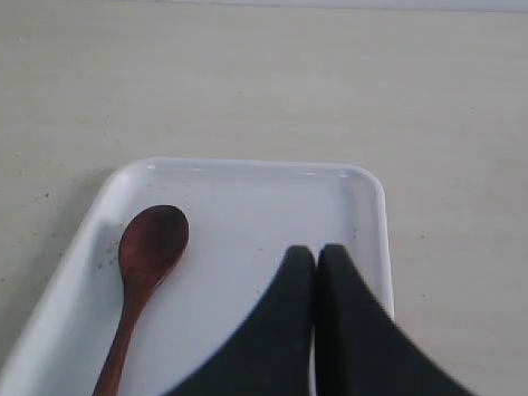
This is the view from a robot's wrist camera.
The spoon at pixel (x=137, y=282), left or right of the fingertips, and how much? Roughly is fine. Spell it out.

ten centimetres left

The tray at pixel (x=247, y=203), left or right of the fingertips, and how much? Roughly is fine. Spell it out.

five centimetres left

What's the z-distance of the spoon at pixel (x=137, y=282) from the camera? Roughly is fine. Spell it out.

thirty-one centimetres

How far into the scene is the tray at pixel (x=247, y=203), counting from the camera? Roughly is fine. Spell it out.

thirty-eight centimetres

